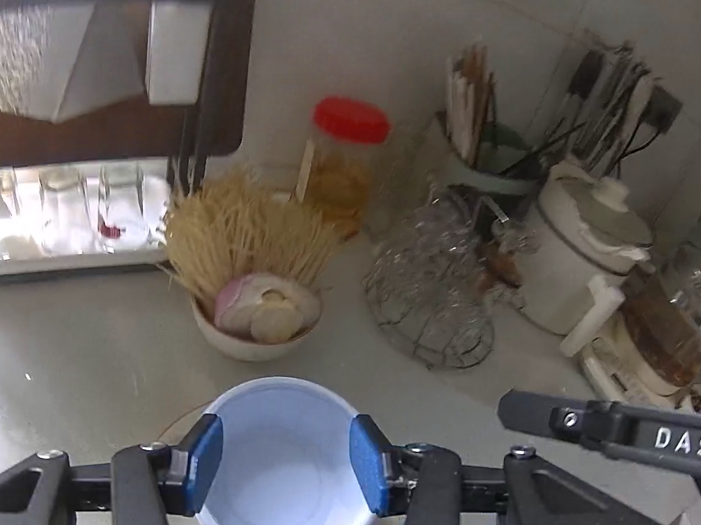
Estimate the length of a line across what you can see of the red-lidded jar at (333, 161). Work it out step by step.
Physical span ~ 7.6 cm
Opposite edges: (312, 155), (372, 174)
Apparent span = sqrt((372 - 312)**2 + (174 - 155)**2) = 63 px
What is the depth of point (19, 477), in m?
0.083
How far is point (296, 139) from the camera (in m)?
0.584
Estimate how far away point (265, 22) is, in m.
0.454
